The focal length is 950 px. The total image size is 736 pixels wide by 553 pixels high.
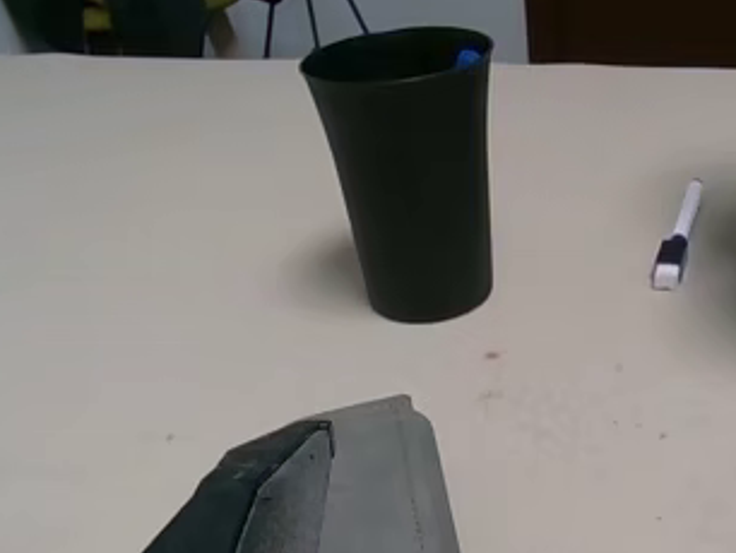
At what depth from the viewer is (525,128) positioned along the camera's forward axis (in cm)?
63.4

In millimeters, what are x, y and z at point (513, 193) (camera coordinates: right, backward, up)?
(85, -541, 48)

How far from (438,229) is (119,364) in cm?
15.8

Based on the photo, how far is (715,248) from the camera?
0.445 metres

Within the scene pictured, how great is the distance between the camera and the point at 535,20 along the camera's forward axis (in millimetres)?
2233

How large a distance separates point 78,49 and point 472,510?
5.344 ft

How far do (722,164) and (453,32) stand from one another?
0.202 meters

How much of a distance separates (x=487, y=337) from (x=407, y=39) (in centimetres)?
14.1

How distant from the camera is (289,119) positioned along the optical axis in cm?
72.6

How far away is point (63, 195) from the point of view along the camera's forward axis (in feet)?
2.125

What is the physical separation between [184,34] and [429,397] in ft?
4.583

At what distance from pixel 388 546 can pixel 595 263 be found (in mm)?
230

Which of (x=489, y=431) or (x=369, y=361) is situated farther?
(x=369, y=361)

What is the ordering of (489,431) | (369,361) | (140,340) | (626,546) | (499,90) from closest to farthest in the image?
1. (626,546)
2. (489,431)
3. (369,361)
4. (140,340)
5. (499,90)

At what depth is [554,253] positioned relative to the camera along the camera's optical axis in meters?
0.468

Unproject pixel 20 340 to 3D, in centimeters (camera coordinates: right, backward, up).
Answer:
(-16.4, -47.8, -3.1)

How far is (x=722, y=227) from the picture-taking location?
464 mm

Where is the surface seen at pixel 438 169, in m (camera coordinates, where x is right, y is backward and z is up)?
(0.030, -0.390, 0.044)

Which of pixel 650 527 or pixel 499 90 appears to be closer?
pixel 650 527

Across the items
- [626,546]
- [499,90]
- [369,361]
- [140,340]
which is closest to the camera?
[626,546]

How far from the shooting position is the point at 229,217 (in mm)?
574

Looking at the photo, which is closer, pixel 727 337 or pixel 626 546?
pixel 626 546

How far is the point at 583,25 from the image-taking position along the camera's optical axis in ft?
7.176
